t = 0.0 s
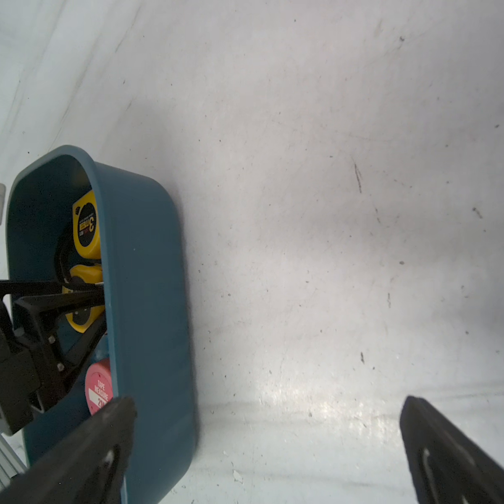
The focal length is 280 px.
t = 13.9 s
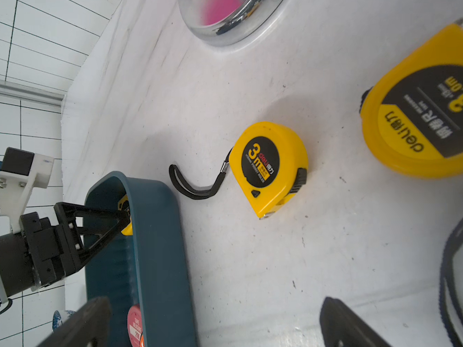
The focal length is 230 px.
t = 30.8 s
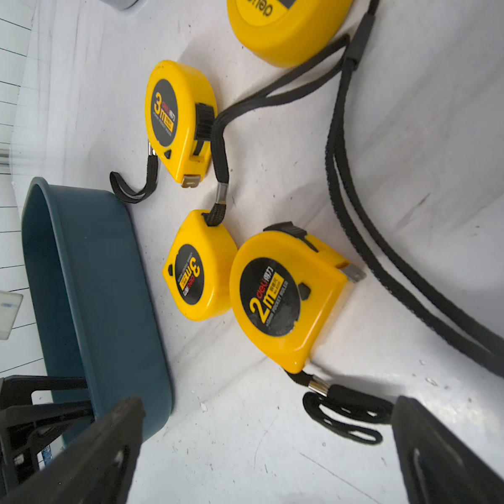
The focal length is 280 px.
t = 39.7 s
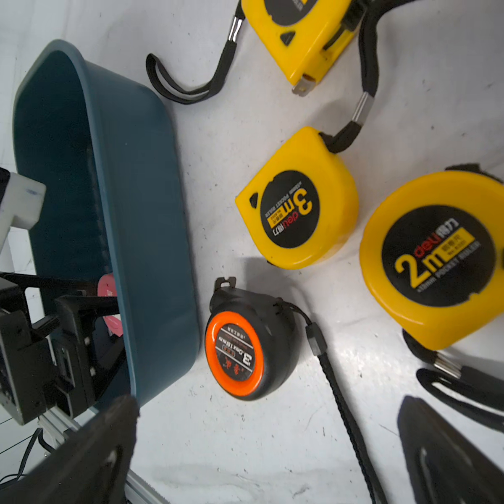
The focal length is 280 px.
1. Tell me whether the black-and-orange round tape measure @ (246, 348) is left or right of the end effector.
Left
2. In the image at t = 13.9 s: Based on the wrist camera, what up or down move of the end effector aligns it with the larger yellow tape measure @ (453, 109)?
Up 68 millimeters
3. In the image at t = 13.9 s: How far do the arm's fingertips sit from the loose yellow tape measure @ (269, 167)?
97 millimeters
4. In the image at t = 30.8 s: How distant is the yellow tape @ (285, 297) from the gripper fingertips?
45 millimeters
